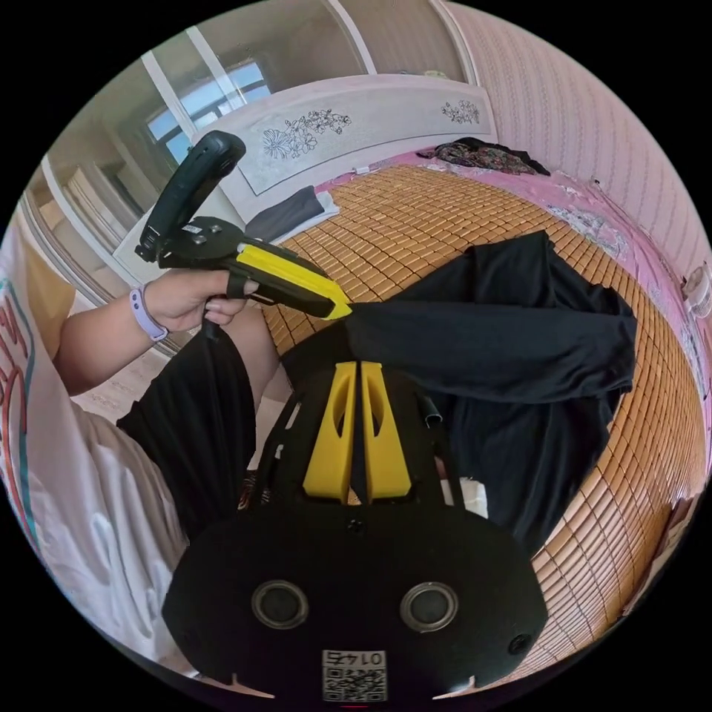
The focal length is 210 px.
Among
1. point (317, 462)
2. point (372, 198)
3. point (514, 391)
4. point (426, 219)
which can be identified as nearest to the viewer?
point (317, 462)

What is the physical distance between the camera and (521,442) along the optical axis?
0.180 meters

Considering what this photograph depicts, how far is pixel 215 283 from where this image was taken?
0.411 ft

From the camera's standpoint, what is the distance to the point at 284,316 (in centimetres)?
37.4

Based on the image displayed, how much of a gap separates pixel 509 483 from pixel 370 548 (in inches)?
8.89

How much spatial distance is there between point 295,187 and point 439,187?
626 millimetres

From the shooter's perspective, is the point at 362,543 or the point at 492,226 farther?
the point at 492,226

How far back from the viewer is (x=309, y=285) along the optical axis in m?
0.152

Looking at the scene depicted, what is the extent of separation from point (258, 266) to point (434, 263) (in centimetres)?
31.6

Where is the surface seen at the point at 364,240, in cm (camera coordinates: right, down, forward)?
(1.7, -27.3, 42.2)

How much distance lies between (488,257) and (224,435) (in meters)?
0.485

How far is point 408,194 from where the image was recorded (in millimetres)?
511

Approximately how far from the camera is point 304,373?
0.303 metres

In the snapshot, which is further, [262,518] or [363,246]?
[363,246]

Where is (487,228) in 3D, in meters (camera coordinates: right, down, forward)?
(0.300, -0.306, 0.360)

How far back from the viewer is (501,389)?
0.656 ft

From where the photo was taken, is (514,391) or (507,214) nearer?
(514,391)

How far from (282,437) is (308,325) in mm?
289

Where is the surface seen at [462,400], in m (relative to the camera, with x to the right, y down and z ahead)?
(0.123, 0.044, 0.220)

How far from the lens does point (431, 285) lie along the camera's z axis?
1.017 ft

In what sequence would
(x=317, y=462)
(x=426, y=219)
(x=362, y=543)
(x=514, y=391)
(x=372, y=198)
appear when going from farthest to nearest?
(x=372, y=198) > (x=426, y=219) > (x=514, y=391) > (x=317, y=462) > (x=362, y=543)

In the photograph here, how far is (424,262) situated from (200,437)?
0.442m

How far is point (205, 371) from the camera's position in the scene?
9.99 inches
